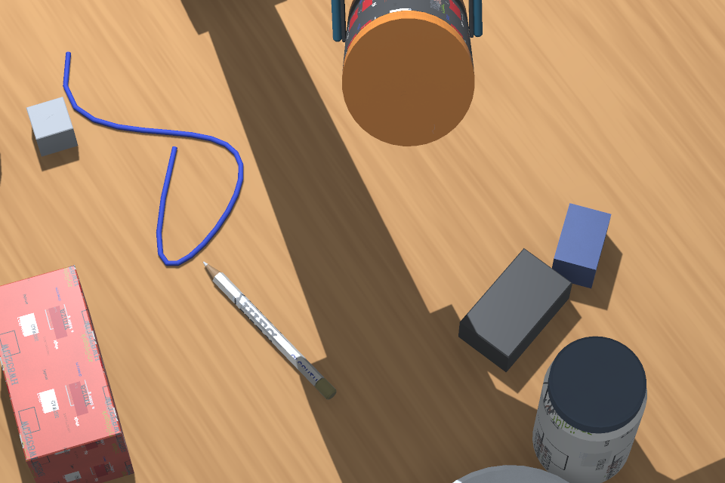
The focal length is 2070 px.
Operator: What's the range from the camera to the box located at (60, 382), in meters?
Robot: 1.29 metres
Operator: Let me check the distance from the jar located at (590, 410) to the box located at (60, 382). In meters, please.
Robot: 0.33 metres
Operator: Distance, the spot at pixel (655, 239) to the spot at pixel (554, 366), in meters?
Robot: 0.20 metres
